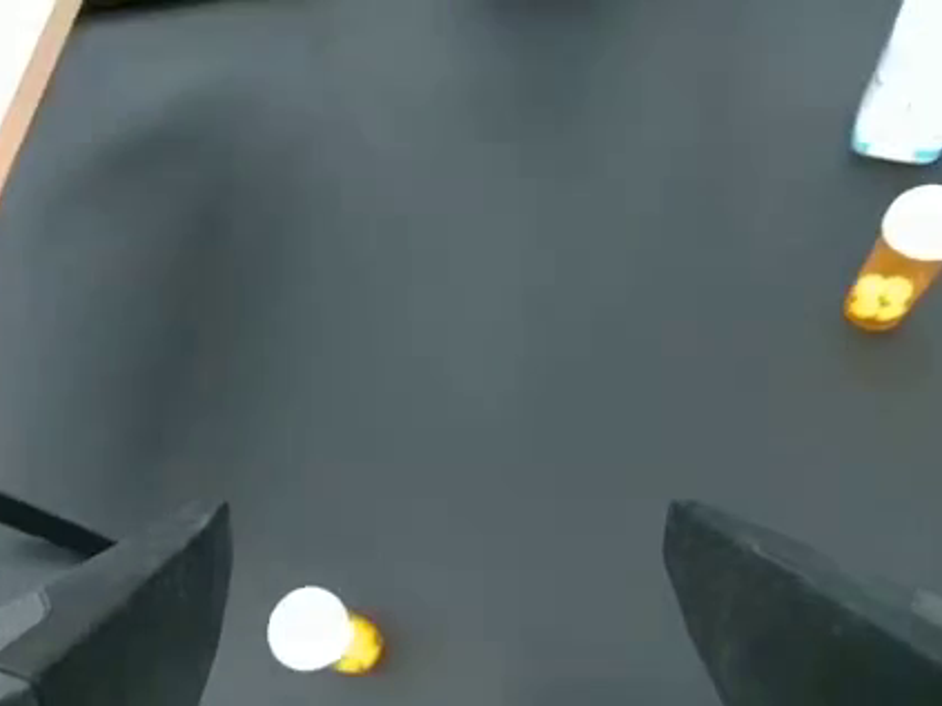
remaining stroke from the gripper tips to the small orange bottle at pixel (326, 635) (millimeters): 109
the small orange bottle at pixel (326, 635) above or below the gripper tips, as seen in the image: below
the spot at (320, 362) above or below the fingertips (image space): above
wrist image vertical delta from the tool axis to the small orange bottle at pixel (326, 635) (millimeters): down: 102
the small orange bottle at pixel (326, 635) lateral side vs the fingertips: left
